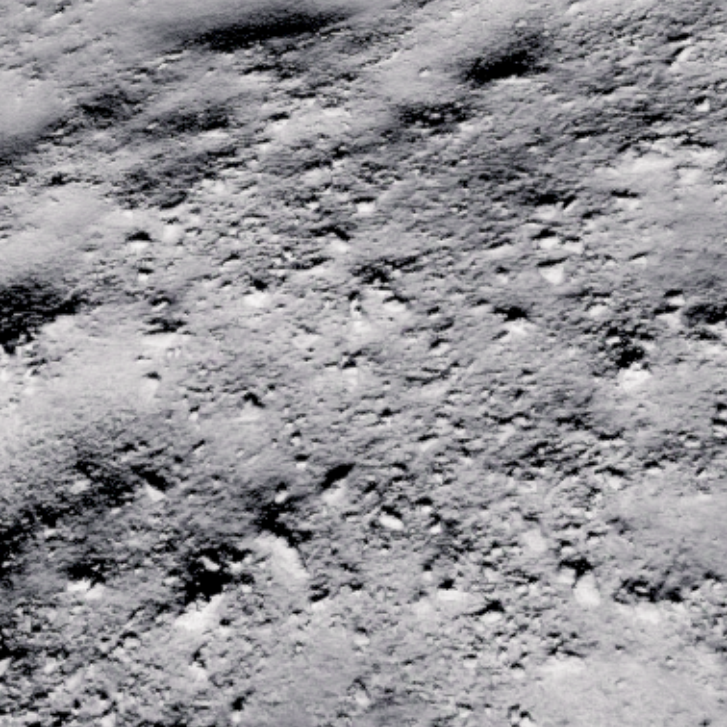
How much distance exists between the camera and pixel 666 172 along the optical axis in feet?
6.92

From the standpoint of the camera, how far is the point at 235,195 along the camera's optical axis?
2.50 m

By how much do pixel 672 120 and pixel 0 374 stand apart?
2621 mm

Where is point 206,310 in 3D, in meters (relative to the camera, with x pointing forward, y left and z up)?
(2.20, 0.58, 0.20)

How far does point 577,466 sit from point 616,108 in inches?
57.7

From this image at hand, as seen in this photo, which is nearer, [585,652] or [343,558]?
[585,652]

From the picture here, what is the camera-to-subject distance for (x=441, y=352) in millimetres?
1908

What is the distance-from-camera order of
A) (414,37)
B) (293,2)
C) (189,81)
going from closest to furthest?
1. (414,37)
2. (189,81)
3. (293,2)

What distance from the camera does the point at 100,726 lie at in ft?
5.00

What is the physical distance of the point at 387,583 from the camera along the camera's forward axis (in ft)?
5.15

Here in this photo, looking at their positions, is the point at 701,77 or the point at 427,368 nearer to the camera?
the point at 427,368

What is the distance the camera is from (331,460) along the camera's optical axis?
1.79 metres

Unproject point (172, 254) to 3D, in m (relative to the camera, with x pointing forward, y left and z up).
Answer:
(2.38, 0.77, 0.44)

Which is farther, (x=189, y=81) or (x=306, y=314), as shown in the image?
(x=189, y=81)

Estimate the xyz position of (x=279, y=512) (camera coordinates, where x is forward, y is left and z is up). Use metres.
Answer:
(1.73, 0.24, -0.41)

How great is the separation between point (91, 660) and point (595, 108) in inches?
97.9

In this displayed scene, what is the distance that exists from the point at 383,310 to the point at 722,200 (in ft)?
3.65

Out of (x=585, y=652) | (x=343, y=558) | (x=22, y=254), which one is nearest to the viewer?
(x=585, y=652)

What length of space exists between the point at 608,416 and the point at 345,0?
8.59 ft

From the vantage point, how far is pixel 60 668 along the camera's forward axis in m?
1.62

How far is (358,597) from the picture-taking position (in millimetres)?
1567

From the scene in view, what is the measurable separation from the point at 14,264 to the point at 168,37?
1661 millimetres

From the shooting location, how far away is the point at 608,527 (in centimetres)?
154
